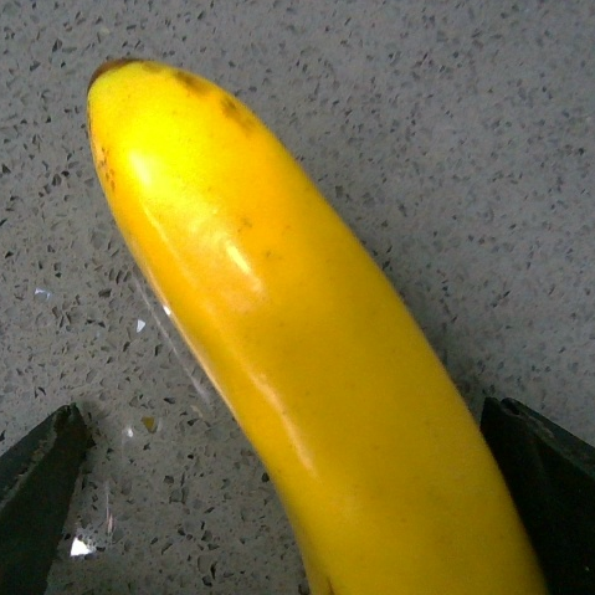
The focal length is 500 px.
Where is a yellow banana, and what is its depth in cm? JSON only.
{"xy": [332, 380], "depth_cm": 7.5}
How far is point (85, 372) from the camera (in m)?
0.107
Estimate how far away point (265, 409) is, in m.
0.078
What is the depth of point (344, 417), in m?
0.074
